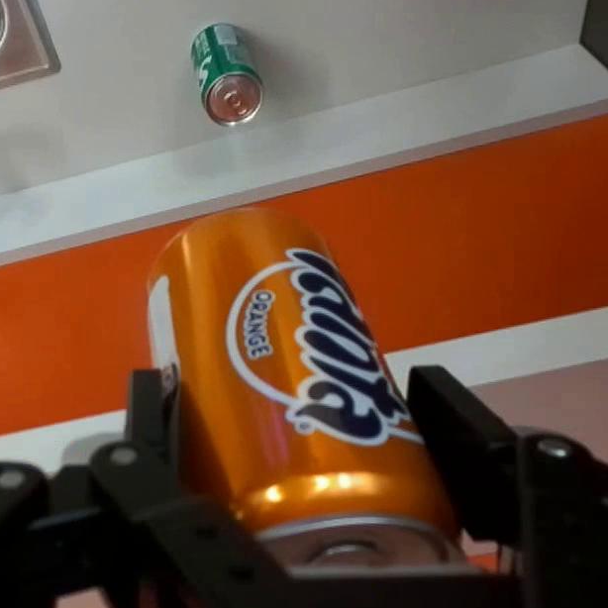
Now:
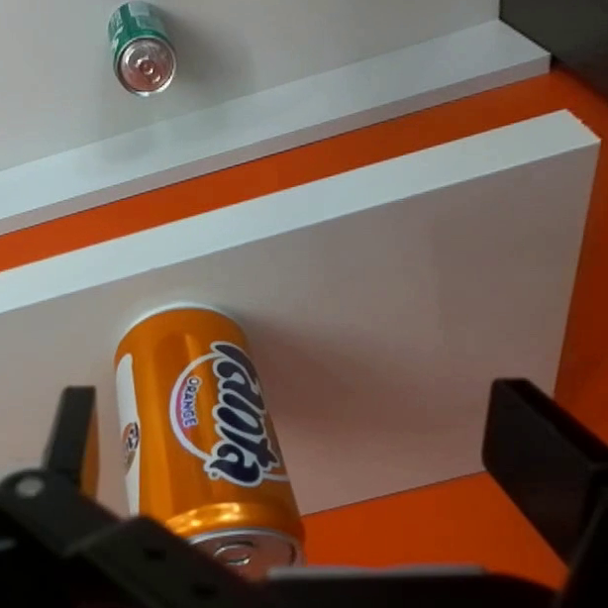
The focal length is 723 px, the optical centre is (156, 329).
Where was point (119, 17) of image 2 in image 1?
[206, 42]
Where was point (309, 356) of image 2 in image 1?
hidden
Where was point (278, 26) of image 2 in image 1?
[360, 46]
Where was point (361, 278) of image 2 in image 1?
hidden
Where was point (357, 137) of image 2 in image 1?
[434, 166]
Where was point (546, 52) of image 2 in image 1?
out of view
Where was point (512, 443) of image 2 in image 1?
on the gripper
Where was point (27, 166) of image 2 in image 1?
[102, 173]
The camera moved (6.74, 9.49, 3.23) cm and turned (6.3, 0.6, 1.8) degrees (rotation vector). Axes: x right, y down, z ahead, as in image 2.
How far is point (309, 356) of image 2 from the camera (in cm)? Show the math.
In image 1: hidden, so can't triangulate
Depth by eye ≈ 31.9 cm
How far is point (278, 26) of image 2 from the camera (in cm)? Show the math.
In image 1: (360, 46)
Lens distortion: small
Without the rotation = (360, 46) rotated by (-6.3, -0.6, -1.8) degrees = (337, 129)
Disparity in y = 129 - 26 = 103 px
Pixels from centre = 129 - 329 = -200 px
Depth = (focal length * move down - pixels from centre * move ahead) / disparity = (723 * 9.49 - (-200) * 3.23) / 103 = (6861.27 - (-646)) / 103 = 7507.27 / 103 = 72.9 cm
